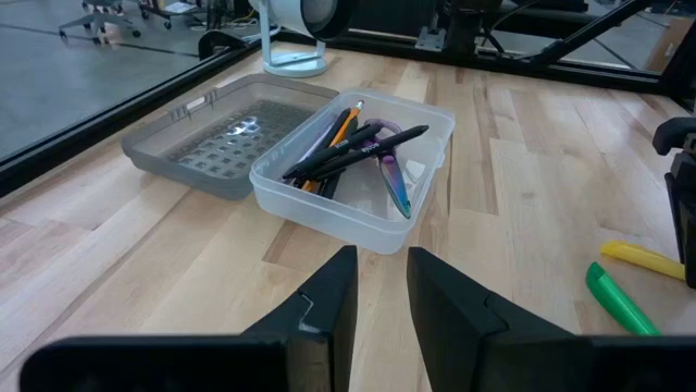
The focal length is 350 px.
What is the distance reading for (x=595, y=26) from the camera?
0.595 m

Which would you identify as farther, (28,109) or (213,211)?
(28,109)

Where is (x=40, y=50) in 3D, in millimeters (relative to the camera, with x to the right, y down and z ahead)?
(-2266, -1087, 2545)

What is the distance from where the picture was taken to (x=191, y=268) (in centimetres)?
24.3

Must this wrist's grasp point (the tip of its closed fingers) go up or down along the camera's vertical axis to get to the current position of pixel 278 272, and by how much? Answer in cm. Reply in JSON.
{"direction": "down", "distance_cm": 3.1}

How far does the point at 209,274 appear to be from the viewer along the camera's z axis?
0.240 metres

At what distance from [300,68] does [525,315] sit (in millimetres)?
554

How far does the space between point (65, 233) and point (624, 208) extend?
475mm

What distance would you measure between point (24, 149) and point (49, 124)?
2003 mm

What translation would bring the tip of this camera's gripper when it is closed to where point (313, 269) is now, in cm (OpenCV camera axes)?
(-3.6, 3.0, 13.7)

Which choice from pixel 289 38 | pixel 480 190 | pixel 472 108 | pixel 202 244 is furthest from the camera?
pixel 289 38

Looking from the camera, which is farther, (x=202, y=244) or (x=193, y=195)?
(x=193, y=195)

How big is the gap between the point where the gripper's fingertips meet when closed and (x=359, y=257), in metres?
0.150

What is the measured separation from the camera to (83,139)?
1.112ft

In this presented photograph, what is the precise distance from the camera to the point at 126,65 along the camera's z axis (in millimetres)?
2416

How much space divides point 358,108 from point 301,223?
14.9cm

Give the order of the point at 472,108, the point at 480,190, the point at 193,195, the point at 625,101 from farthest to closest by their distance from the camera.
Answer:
1. the point at 625,101
2. the point at 472,108
3. the point at 480,190
4. the point at 193,195

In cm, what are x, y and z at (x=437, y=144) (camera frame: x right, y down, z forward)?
(9.1, -5.8, 37.0)

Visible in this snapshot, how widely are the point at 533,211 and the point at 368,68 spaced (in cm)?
39.7

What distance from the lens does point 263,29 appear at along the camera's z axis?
1.718 ft

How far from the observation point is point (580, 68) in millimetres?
631

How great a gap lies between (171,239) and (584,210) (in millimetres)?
352

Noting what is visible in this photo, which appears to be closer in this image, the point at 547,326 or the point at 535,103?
the point at 547,326

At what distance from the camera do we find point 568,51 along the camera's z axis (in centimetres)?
62.1

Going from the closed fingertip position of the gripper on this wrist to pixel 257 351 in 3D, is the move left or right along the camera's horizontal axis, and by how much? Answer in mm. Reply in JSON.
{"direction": "left", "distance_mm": 20}

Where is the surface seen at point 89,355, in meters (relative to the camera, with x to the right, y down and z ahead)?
(-0.026, 0.016, 0.035)

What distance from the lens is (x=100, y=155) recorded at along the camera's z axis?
33.1 cm
